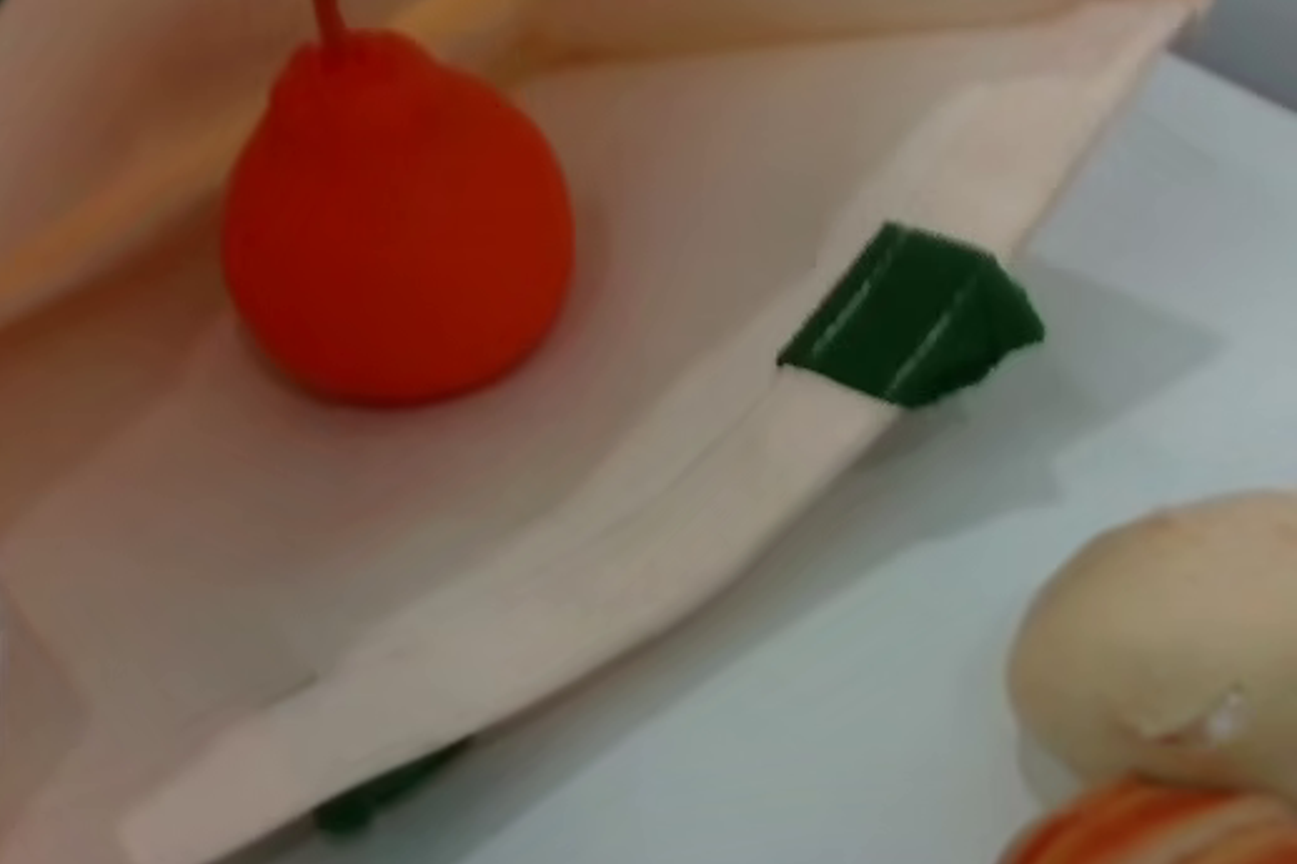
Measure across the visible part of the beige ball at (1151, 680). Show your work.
Actual size: about 4.6 cm
Edges: (1151, 514), (1151, 777)
Apparent size = 777 - 514 = 263 px
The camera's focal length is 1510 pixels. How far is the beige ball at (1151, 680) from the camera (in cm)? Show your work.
Distance = focal length * actual size / apparent size = 1510 * 4.6 / 263 = 26.4 cm
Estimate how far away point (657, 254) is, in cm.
37.2
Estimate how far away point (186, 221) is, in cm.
39.6
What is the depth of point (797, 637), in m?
0.305
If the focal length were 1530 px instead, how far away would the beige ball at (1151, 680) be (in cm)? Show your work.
Distance = focal length * actual size / apparent size = 1530 * 4.6 / 263 = 26.8 cm
